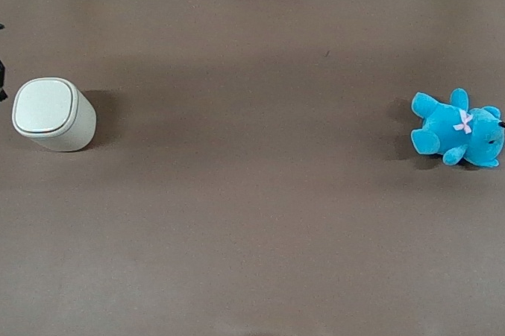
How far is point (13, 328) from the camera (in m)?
0.988
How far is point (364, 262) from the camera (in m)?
1.017
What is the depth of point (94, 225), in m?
1.060
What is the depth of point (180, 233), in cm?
105.1
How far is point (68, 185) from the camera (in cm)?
109.4
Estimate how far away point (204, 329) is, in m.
0.982
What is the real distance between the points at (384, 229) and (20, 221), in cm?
78.4
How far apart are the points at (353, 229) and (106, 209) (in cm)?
53.7
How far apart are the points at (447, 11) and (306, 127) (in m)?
0.468
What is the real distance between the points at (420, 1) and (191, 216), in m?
0.773
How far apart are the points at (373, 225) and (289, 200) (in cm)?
18.6
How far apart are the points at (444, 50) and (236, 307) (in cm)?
76.0
